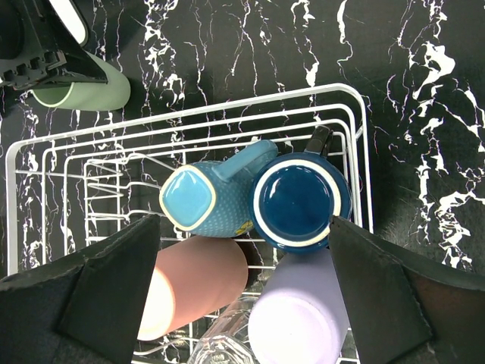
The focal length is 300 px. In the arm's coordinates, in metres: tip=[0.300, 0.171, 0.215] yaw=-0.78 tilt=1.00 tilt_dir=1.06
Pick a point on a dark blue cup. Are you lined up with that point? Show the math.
Dark blue cup: at (299, 199)
Going straight down, the gripper lands at: (289, 217)
Error right in the image ≈ 0.008 m
Error up in the image ≈ 0.015 m
Image right, in the arm's axes = (cos(yaw), sin(yaw)) = (cos(-0.78), sin(-0.78)) = (0.711, -0.703)
Image up, in the arm's axes = (-sin(yaw), cos(yaw)) = (0.703, 0.711)
Move = error right × image right + error up × image up = 0.008 × (0.711, -0.703) + 0.015 × (0.703, 0.711) = (0.016, 0.005) m
Goal = tip + move = (0.300, 0.171) + (0.016, 0.005) = (0.316, 0.176) m
Length of the move = √(0.016² + 0.005²) = 0.017 m
Lined up (within 0.02 m)? 0.017 < 0.02, so yes
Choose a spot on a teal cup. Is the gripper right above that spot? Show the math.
Teal cup: at (204, 197)
Going straight down, the gripper lands at: (289, 217)
Error right in the image ≈ -0.064 m
Error up in the image ≈ 0.017 m
Image right, in the arm's axes = (cos(yaw), sin(yaw)) = (cos(-0.78), sin(-0.78)) = (0.711, -0.703)
Image up, in the arm's axes = (-sin(yaw), cos(yaw)) = (0.703, 0.711)
Move = error right × image right + error up × image up = -0.064 × (0.711, -0.703) + 0.017 × (0.703, 0.711) = (-0.034, 0.057) m
Goal = tip + move = (0.300, 0.171) + (-0.034, 0.057) = (0.266, 0.228) m
Length of the move = √((-0.034)² + 0.057²) = 0.066 m
Lined up (within 0.02 m)? 0.066 ≥ 0.02, so no
